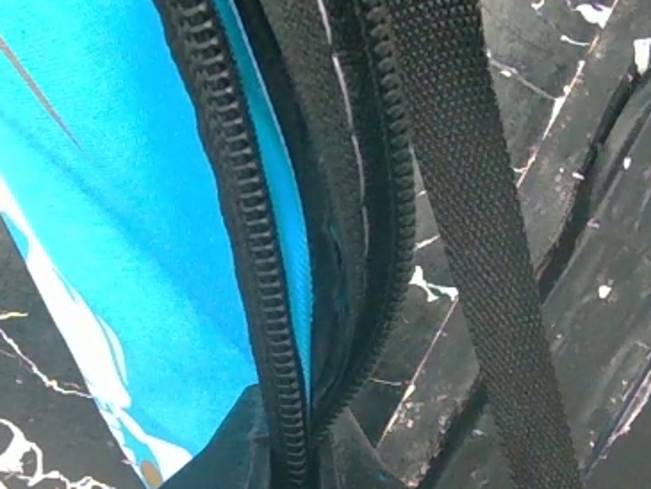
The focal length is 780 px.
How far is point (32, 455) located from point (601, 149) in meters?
0.24

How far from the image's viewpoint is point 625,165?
12.36 inches

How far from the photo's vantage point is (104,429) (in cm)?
27.7

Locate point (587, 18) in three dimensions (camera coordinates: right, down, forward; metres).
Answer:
(0.096, -0.082, 0.292)

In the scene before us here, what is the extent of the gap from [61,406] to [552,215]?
0.20 meters

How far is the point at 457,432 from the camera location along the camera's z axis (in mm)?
322

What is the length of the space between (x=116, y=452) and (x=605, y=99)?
0.23 meters

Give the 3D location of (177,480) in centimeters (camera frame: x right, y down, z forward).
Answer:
(-1.9, 3.0, 9.6)

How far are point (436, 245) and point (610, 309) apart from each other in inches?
3.45

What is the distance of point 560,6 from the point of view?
0.29 metres

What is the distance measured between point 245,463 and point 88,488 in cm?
20.3

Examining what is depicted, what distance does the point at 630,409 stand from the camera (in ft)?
1.11

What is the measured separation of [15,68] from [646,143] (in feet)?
0.77

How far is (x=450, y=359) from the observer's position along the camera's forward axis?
31.2cm

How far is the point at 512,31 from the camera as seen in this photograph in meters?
0.28

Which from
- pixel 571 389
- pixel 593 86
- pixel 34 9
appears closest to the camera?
pixel 34 9

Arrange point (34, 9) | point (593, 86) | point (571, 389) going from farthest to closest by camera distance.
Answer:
point (571, 389) → point (593, 86) → point (34, 9)

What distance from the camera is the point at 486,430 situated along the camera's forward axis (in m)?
0.32

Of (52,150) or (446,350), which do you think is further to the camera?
(446,350)

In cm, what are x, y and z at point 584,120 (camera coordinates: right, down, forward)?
(9.9, -4.7, 30.4)

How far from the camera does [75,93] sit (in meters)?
0.20

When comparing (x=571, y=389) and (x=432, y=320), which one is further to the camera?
(x=571, y=389)

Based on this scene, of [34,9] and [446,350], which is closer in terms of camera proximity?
[34,9]
